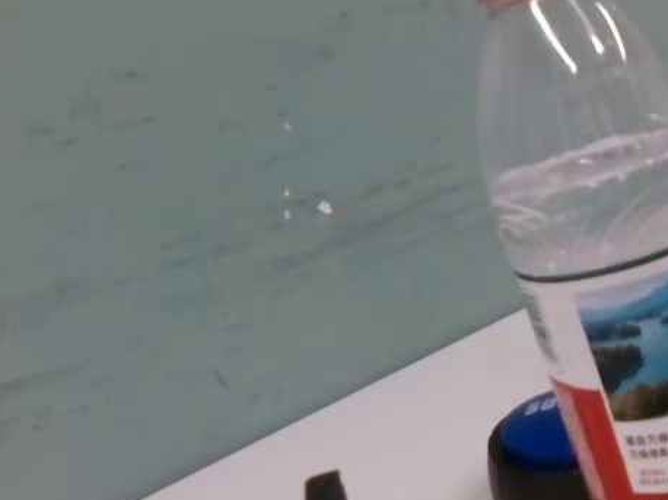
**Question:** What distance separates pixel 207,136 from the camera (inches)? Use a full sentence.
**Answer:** From where the picture was taken, pixel 207,136 is about 21.3 in away.

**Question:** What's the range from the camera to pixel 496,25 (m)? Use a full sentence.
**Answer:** From the lens, pixel 496,25 is about 0.261 m away.

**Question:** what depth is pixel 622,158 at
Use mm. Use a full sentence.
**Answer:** Pixel 622,158 sits 243 mm from the camera.

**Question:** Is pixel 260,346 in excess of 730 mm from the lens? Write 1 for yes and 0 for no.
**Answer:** 0

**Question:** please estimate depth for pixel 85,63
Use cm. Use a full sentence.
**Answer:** From the lens, pixel 85,63 is about 51.1 cm away.

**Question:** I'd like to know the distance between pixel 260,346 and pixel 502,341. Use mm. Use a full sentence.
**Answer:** The distance of pixel 260,346 from pixel 502,341 is about 162 mm.

